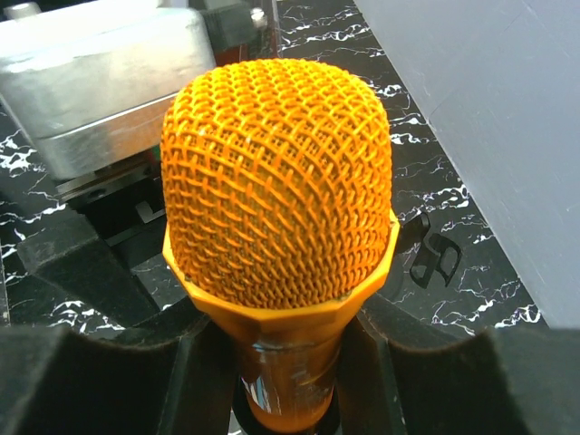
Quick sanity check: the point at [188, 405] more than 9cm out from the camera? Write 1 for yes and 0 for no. 0
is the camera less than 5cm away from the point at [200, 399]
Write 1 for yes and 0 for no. 0
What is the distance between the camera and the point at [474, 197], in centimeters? 61.1cm
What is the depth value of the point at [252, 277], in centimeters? 6.6cm
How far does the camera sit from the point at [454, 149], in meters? 0.624m
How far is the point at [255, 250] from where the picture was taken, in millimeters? 64mm
